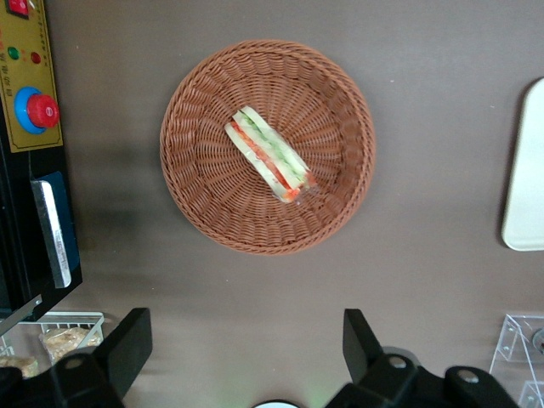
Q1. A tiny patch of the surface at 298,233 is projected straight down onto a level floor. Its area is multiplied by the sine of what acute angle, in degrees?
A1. 28°

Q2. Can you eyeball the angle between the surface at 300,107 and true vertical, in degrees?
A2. 82°

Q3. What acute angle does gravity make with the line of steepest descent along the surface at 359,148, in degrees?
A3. 26°

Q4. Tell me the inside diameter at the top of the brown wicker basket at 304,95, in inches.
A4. 10.8 inches

